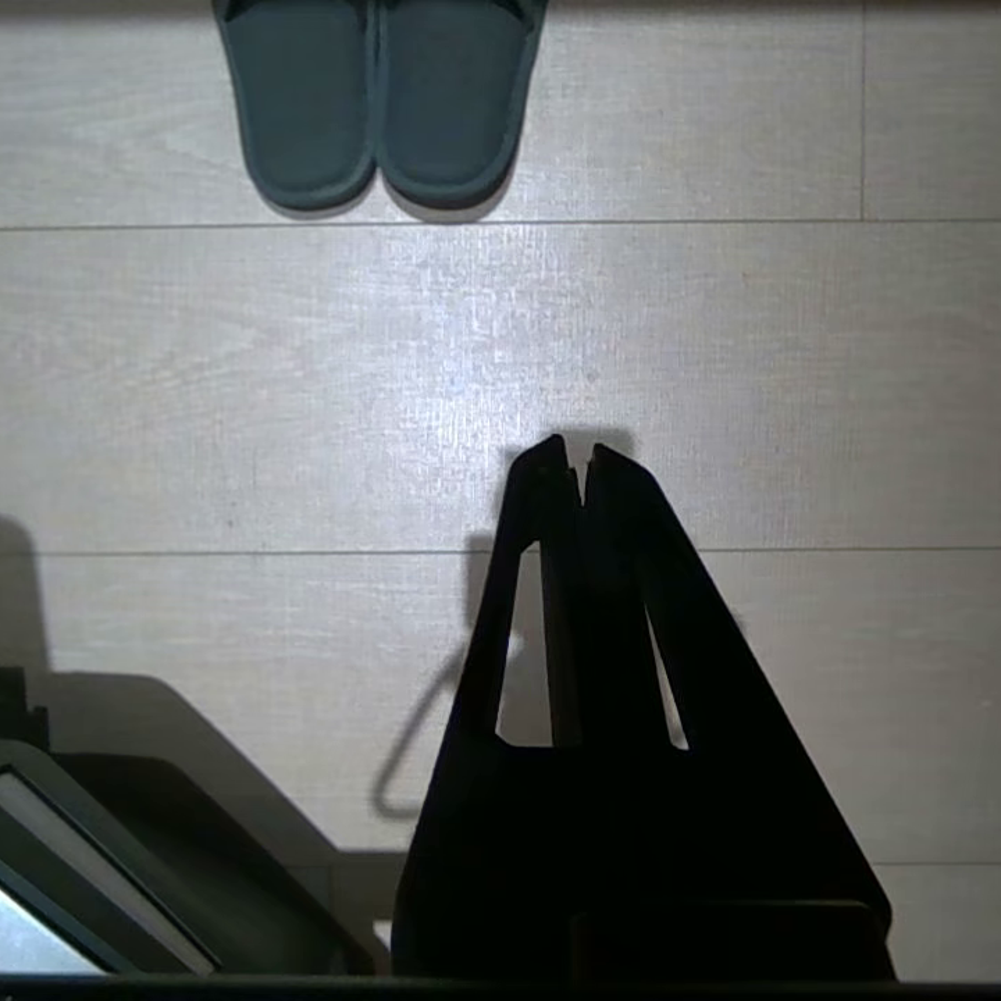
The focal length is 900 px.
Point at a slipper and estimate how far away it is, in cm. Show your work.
Pixel: (453, 43)
Edges: (379, 100), (525, 105)
Size in pixels = sqrt((525 - 379)**2 + (105 - 100)**2) = 146 px
Physical size ~ 8.3 cm
Distance = focal length * physical size / size in pixels = 900 * 8.3 / 146 = 51.2 cm
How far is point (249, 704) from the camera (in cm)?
55.0
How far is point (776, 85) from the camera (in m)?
0.527
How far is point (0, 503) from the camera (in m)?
0.544
